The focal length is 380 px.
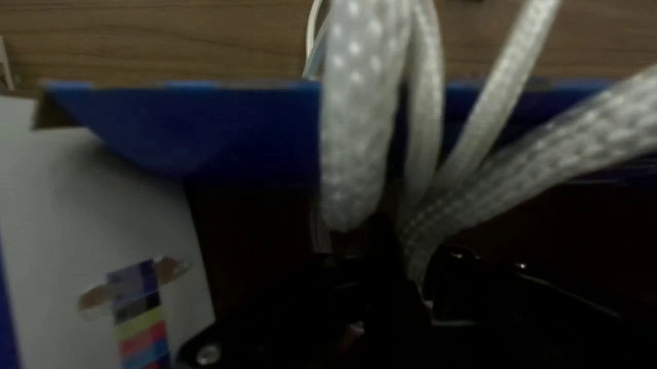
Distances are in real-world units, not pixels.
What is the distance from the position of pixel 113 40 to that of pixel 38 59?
0.066 m

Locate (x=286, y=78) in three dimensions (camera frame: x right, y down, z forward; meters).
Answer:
(-0.035, -0.087, 0.300)

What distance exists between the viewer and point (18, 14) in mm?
303

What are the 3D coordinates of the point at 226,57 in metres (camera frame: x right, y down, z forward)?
(-0.083, -0.103, 0.300)

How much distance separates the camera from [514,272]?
11.7 cm

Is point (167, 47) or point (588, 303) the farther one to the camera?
point (167, 47)

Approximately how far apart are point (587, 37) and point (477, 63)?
82 millimetres

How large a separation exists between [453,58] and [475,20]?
31 millimetres

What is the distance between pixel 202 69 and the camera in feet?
0.991

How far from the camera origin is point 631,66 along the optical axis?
0.286 meters

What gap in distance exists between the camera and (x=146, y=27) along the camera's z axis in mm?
299

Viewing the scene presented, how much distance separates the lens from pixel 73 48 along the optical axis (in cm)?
30.5

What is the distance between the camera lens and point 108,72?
306 mm

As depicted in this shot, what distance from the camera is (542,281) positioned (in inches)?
4.40

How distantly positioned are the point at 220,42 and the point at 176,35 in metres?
0.036

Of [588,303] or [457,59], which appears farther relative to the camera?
[457,59]

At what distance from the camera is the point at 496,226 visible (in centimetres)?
31.0

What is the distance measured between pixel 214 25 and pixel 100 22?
0.092 metres

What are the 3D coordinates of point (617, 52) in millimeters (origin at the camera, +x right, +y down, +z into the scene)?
(216, -101, 284)

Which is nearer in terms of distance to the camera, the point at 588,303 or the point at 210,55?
the point at 588,303
